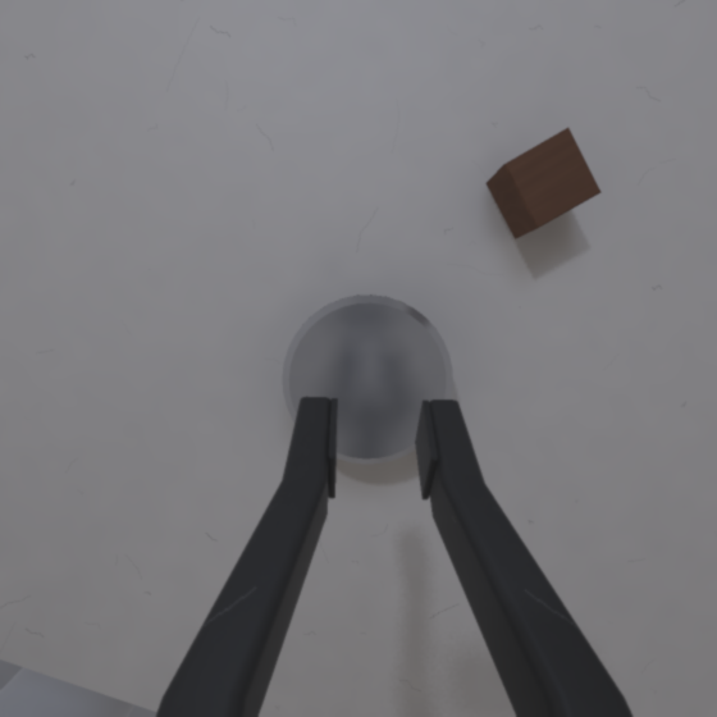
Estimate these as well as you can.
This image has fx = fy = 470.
Along the direction of approach, how far does the block lie ahead of the tips?
12.9 cm forward.
Is the block positioned to the left or right of the gripper in this frame?
It's right for the block.
tool tip to the can, distance please
Close to 9.4 cm.
What distance is point <170, 370> from the robot's fingertips?
Estimated at 17.2 cm.
Please say if point <693, 228> is on the left or right of the tool.
My answer: right.
how far ahead of the gripper tips is point <364, 99> along its axis
Approximately 18.8 cm.
